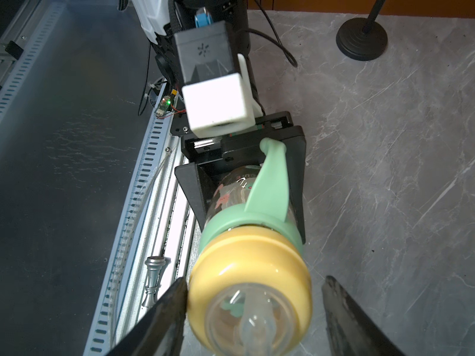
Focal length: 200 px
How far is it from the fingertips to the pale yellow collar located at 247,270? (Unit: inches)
I'd put it at 0.9 in.
